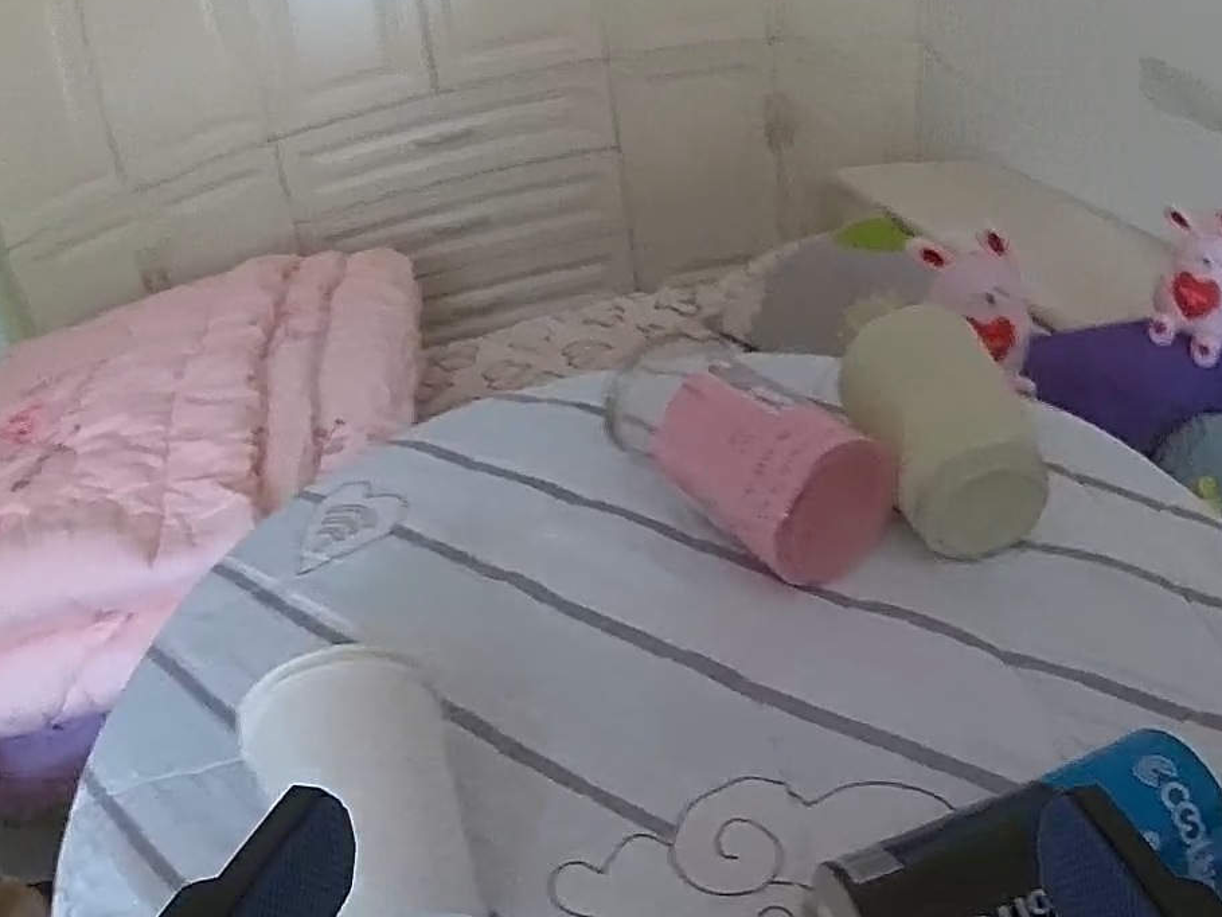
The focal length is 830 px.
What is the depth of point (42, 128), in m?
1.29
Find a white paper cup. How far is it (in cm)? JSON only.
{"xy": [354, 722], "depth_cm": 23.3}
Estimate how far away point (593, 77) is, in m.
1.66
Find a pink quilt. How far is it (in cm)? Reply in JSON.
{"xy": [129, 443], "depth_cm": 86.0}
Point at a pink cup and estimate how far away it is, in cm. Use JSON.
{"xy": [764, 461], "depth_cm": 31.8}
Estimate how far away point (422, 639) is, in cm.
33.6
